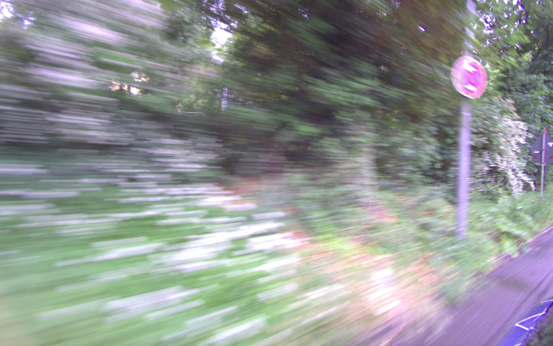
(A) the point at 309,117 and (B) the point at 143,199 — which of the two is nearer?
(B) the point at 143,199

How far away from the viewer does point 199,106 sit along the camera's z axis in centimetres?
420

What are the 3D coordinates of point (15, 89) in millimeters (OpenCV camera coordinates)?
(-2765, -855, 3268)

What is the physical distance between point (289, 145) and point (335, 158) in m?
1.82

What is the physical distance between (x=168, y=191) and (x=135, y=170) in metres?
0.43

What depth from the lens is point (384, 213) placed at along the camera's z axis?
492 centimetres

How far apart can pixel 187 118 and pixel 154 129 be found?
1.73 feet

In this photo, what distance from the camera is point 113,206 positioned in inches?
131

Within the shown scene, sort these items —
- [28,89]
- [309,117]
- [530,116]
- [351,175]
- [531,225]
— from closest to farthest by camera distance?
[28,89]
[351,175]
[309,117]
[531,225]
[530,116]

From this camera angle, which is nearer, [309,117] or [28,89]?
[28,89]

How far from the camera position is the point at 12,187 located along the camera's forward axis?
9.31ft

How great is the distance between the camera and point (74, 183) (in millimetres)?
3486

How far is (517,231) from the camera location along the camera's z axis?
19.5ft

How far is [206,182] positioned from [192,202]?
39.7 inches

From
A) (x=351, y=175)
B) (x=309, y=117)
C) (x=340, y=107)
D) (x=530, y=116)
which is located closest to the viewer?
(x=340, y=107)

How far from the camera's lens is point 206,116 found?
4247 millimetres

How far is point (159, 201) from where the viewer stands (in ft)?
11.6

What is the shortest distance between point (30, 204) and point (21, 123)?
2.94 ft

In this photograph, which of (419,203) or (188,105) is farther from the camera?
(419,203)

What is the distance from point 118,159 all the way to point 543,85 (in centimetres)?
1789

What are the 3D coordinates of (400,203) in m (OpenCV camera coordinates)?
(2.40, 0.56, 5.92)

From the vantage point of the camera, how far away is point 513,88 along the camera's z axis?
14.4 metres

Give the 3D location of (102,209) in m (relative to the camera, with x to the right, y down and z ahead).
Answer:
(-1.82, 0.37, 3.22)
